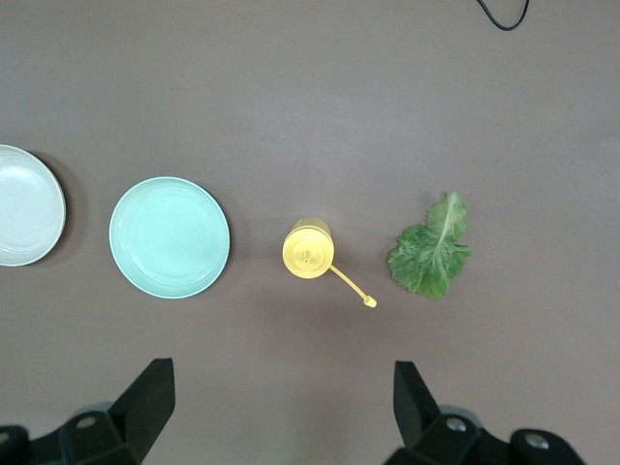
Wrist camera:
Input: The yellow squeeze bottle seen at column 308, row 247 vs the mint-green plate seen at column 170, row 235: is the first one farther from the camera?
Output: No.
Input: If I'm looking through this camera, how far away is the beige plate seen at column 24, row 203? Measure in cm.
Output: Depth: 61.6 cm.
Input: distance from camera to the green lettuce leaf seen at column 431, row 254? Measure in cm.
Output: Depth: 58.9 cm.
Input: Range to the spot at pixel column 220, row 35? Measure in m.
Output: The depth is 0.580 m.
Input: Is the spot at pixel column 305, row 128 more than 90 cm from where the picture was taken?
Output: No.
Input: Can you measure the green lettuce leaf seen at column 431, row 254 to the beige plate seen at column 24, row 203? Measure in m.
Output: Best guess: 0.670 m.
